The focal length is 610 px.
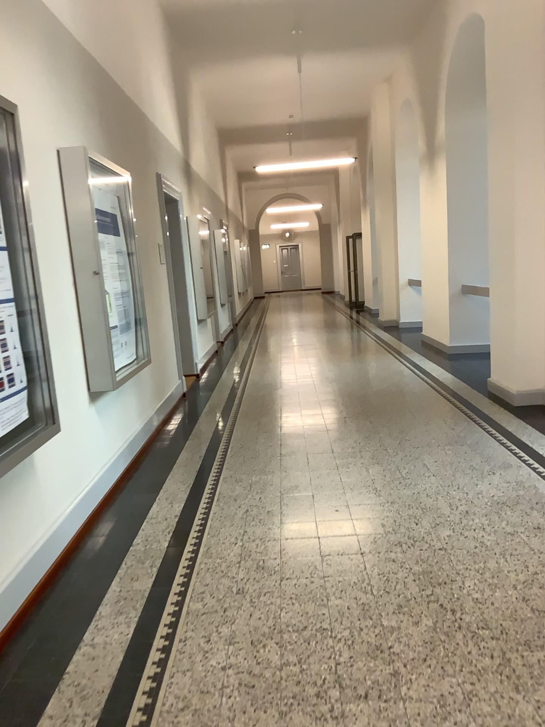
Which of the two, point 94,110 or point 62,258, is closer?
point 62,258

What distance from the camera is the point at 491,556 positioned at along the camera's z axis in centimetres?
285

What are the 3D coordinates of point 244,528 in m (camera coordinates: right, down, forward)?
(-0.16, 0.92, 3.36)

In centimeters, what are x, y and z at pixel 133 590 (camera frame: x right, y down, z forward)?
(-64, 105, 278)

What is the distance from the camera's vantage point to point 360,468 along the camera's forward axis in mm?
4156

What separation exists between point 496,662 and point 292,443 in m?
2.78

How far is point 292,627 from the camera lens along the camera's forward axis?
7.91 ft

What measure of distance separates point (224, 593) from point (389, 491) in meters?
1.40

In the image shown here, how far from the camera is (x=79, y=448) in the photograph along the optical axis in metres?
3.53

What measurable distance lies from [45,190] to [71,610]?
2.19 metres

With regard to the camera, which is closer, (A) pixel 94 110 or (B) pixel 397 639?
(B) pixel 397 639

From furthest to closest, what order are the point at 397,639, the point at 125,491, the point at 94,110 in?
the point at 94,110 > the point at 125,491 > the point at 397,639

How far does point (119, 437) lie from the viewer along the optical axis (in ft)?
14.3

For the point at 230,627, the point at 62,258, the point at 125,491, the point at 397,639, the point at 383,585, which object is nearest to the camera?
the point at 397,639

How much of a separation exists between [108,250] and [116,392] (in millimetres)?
997

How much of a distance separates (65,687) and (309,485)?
2.04 meters

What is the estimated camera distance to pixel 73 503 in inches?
132

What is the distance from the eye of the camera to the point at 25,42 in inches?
124

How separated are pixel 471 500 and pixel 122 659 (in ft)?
7.00

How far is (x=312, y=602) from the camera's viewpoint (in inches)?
102

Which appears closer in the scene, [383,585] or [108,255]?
[383,585]

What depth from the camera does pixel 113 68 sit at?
193 inches

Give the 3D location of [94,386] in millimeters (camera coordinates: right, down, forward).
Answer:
(-1119, 155, 3768)
